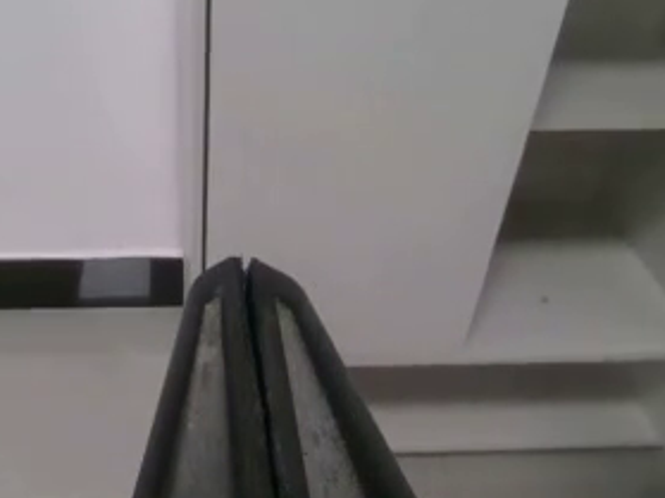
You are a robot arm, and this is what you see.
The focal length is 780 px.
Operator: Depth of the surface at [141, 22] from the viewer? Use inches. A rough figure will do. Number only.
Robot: 28
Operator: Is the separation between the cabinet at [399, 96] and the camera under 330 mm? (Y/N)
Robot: N
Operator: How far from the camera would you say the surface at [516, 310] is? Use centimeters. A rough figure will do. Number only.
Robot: 75
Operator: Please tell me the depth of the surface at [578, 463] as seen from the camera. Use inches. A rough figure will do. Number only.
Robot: 31
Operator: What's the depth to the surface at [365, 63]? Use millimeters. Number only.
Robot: 516
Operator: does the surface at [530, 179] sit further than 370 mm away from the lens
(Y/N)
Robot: Y
